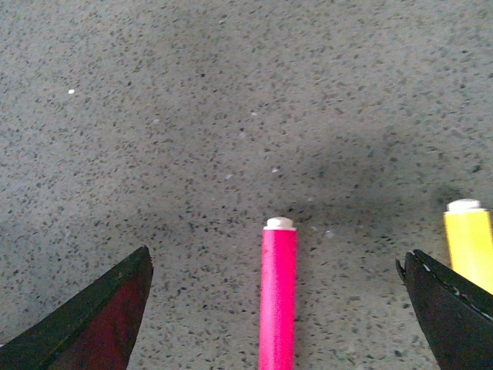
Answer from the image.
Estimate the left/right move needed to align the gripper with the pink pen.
right by 0.6 cm
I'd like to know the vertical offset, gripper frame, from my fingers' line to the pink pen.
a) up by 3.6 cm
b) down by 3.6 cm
b
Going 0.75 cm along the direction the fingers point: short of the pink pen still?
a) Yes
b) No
a
